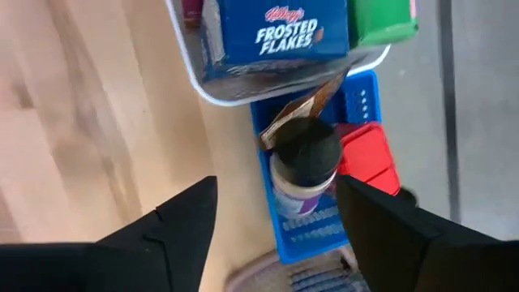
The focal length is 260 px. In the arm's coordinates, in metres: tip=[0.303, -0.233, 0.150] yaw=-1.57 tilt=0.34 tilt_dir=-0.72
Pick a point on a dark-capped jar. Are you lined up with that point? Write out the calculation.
Dark-capped jar: at (302, 162)
Where the gripper would land: (233, 146)
Error right in the image ≈ 0.026 m
Error up in the image ≈ 0.002 m
Image right, in the arm's axes = (cos(yaw), sin(yaw)) = (cos(-1.57), sin(-1.57)) = (0.001, -1.000)
Image up, in the arm's axes = (-sin(yaw), cos(yaw)) = (1.000, 0.001)
Move = error right · image right + error up · image up = 0.026 · (0.001, -1.000) + 0.002 · (1.000, 0.001) = (0.002, -0.026) m
Goal = tip + move = (0.303, -0.233) + (0.002, -0.026) = (0.305, -0.259) m
Distance to move = √(0.002² + (-0.026)²) = 0.026 m
Lined up (within 0.02 m)? 0.026 ≥ 0.02, so no
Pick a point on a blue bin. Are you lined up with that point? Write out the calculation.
Blue bin: at (356, 113)
Where the gripper would land: (233, 146)
Error right in the image ≈ 0.115 m
Error up in the image ≈ 0.032 m
Image right, in the arm's axes = (cos(yaw), sin(yaw)) = (cos(-1.57), sin(-1.57)) = (0.001, -1.000)
Image up, in the arm's axes = (-sin(yaw), cos(yaw)) = (1.000, 0.001)
Move = error right · image right + error up · image up = 0.115 · (0.001, -1.000) + 0.032 · (1.000, 0.001) = (0.032, -0.115) m
Goal = tip + move = (0.303, -0.233) + (0.032, -0.115) = (0.335, -0.348) m
Distance to move = √(0.032² + (-0.115)²) = 0.119 m
Lined up (within 0.02 m)? 0.119 ≥ 0.02, so no
